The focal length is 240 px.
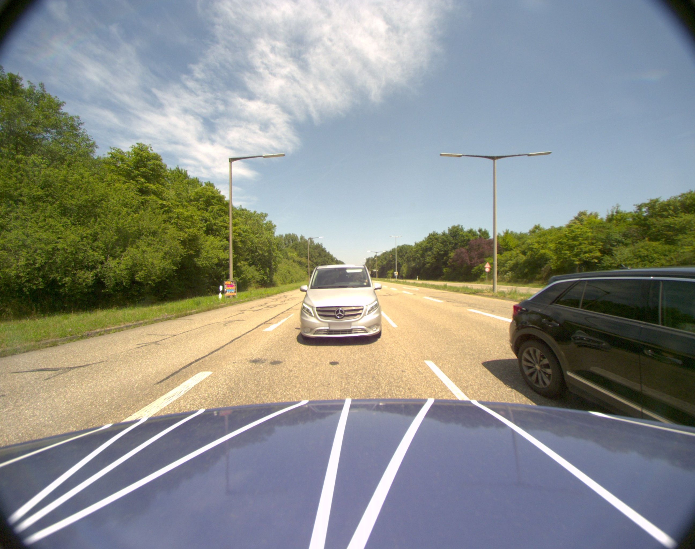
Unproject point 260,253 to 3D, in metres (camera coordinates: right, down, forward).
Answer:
(-12.75, -3.41, 35.25)

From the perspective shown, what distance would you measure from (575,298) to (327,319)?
12.7 ft

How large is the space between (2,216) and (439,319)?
16020 mm

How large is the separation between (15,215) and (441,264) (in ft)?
208

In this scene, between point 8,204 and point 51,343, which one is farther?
point 8,204

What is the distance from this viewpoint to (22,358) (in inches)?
204

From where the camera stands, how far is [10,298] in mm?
10048

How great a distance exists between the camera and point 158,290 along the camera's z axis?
15.7 m

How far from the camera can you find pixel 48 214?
977cm

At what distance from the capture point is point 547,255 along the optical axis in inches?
1165

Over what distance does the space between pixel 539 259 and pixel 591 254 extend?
5897 millimetres

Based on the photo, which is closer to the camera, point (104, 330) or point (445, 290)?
point (104, 330)

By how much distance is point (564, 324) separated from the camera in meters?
2.70

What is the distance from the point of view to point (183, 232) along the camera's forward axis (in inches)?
607

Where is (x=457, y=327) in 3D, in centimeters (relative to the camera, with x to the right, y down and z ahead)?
(326, 152, 735)

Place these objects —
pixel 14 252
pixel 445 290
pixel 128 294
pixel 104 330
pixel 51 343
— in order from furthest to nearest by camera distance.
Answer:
pixel 445 290 → pixel 128 294 → pixel 14 252 → pixel 104 330 → pixel 51 343

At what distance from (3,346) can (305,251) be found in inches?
2961

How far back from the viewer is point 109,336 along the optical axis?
696 centimetres

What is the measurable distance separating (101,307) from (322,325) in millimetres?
14259

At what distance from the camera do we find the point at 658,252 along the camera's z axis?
2011cm

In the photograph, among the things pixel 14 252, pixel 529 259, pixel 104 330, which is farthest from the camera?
pixel 529 259

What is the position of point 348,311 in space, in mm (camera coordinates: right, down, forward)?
(-3, 718, 5141)

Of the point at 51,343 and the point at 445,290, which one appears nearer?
the point at 51,343
